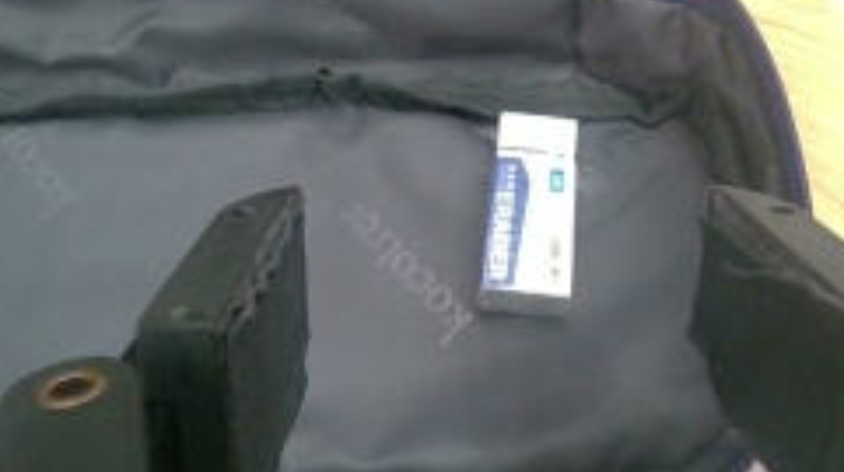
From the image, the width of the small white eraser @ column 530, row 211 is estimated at 1.6 centimeters.
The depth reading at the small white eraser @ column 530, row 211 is 15.4 centimeters.
